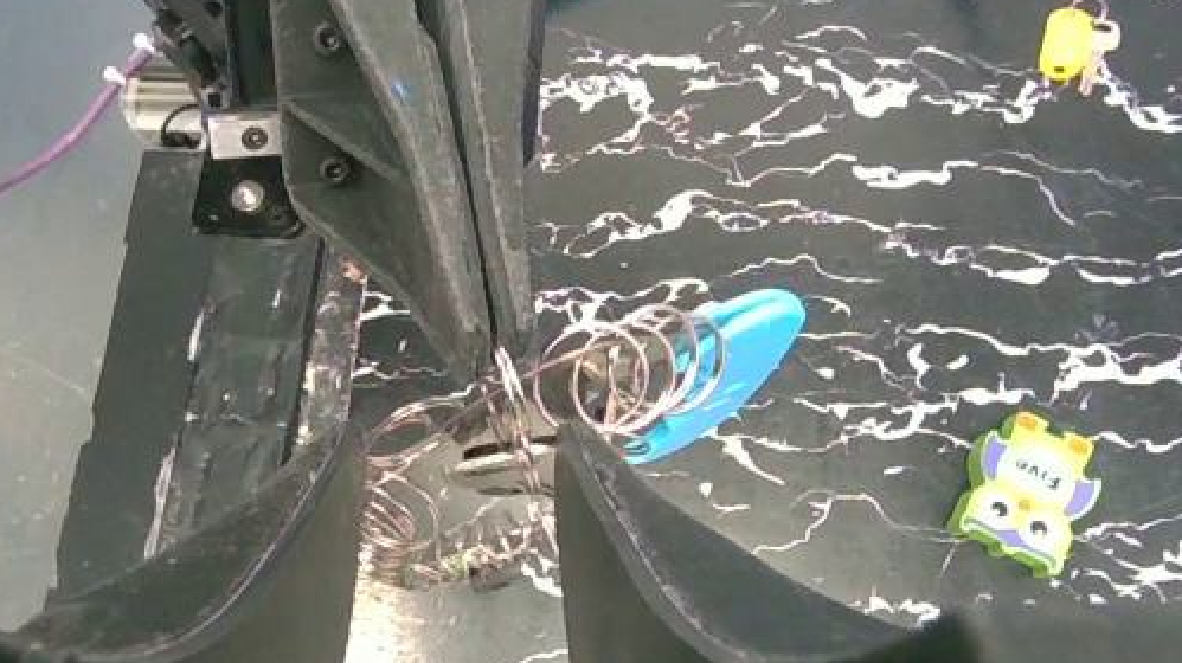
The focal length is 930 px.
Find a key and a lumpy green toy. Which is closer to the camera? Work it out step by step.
Key: at (1107, 29), depth: about 53.8 cm
Lumpy green toy: at (1031, 488), depth: about 44.6 cm
Comparison: 44.6 < 53.8
Answer: lumpy green toy
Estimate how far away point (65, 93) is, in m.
0.61
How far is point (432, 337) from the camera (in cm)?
17.3
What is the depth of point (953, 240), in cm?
50.9
